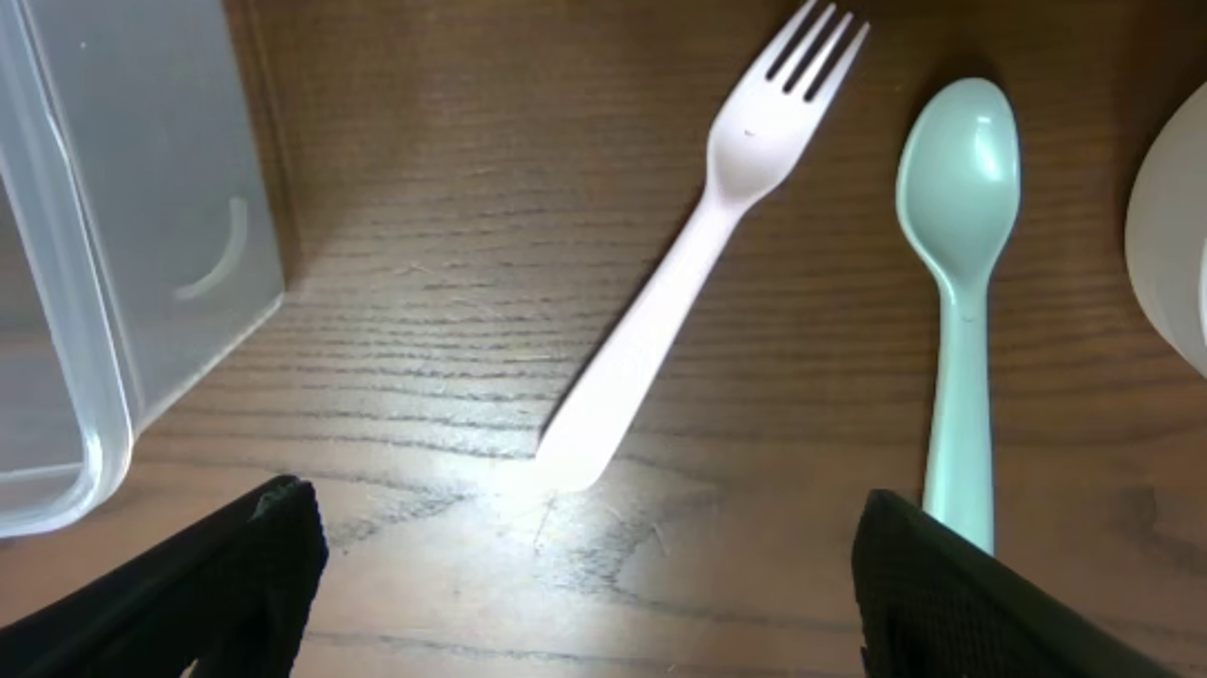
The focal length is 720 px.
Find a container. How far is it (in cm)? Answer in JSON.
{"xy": [34, 390], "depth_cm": 23.5}
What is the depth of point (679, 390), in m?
0.225
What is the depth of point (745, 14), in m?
0.195
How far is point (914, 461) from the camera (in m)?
0.227
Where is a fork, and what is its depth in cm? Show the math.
Location: (785, 92)
Edges: (548, 486), (835, 7)
Span in the image = sqrt((835 - 548)**2 + (486 - 7)**2) = 558 px
True span ~ 16.7 cm
Distance from the camera = focal length * true span / span in the image = 720 * 16.7 / 558 = 21.5 cm
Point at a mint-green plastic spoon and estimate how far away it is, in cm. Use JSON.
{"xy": [956, 183], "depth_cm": 19.6}
